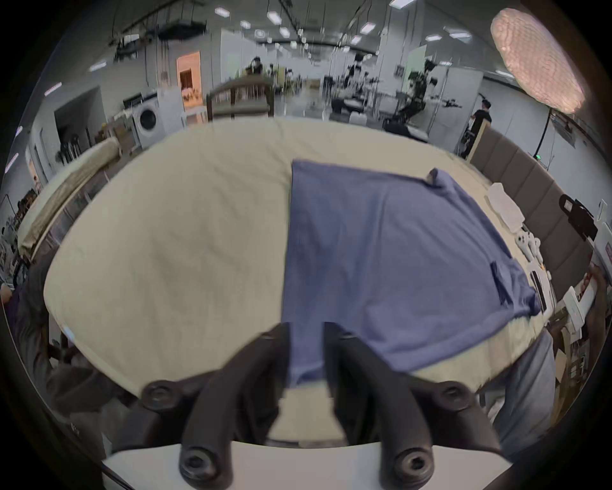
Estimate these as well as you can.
What is the depth value of the spot at 303,100?
~428.8cm
For the log: distance between the spot at 382,276 and the spot at 361,132?
~79.2cm
How far back from the lens is the spot at 204,155?
~46.2cm
distance from camera to the spot at 194,139?
~58.4cm
Tell me how far into the scene the spot at 187,127 sits, measured from the camera.
~75.1cm
Does the spot at 367,231 lie farther from the camera than the spot at 361,132? Reply YES or NO.
NO
How far into the scene is the spot at 382,276, counting from the camera?
~25.2cm
If I drew a straight line from the spot at 204,155 to the spot at 194,139, how long would it be?
~26.1cm
